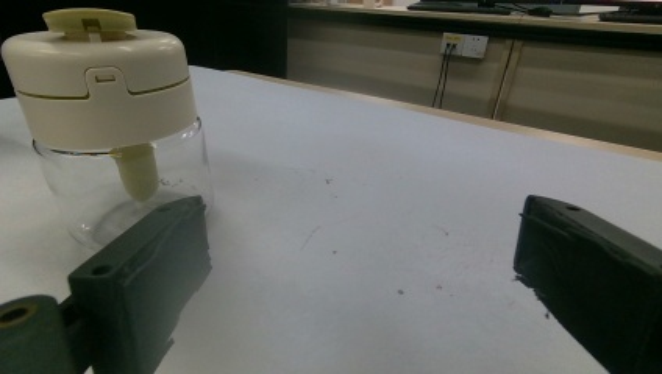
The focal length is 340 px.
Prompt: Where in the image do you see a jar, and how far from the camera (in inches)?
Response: (117, 123), 6 inches

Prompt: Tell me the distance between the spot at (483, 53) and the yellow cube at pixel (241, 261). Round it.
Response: not visible

